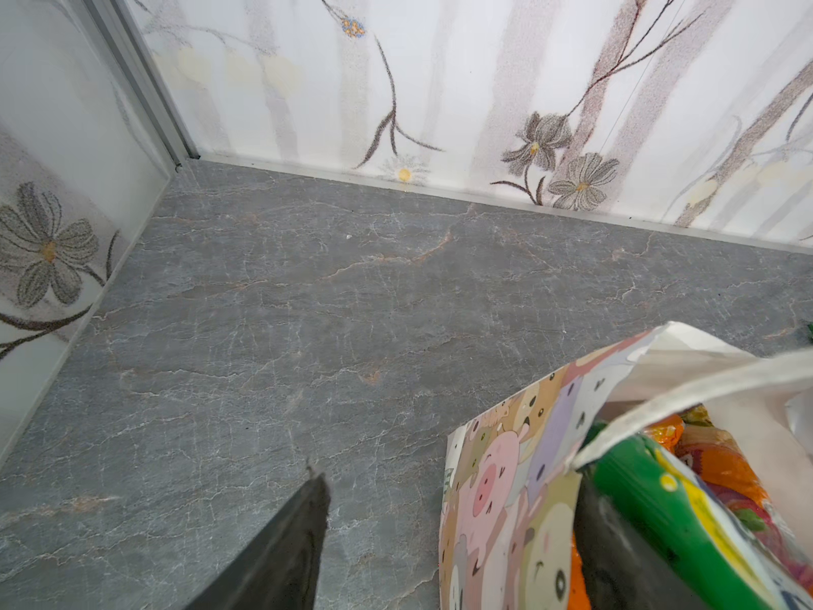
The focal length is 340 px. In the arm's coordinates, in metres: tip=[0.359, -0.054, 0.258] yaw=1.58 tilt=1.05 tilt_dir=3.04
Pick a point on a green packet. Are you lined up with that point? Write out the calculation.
Green packet: pixel (711, 551)
Going straight down, the gripper lands at: (392, 524)
Error right in the image ~ 0.054 m
Error up in the image ~ -0.011 m
Image right, in the arm's axes = (cos(yaw), sin(yaw)) = (cos(1.58), sin(1.58)) = (-0.009, 1.000)
Image up, in the arm's axes = (-sin(yaw), cos(yaw)) = (-1.000, -0.009)
Move = error right * image right + error up * image up = 0.054 * (-0.009, 1.000) + (-0.011) * (-1.000, -0.009) = (0.011, 0.054) m
Target = tip + move = (0.359, -0.054) + (0.011, 0.054) = (0.370, 0.000) m
Distance to move = sqrt(0.011**2 + 0.054**2) = 0.055 m
Lined up (within 0.02 m)? 0.055 >= 0.02, so no
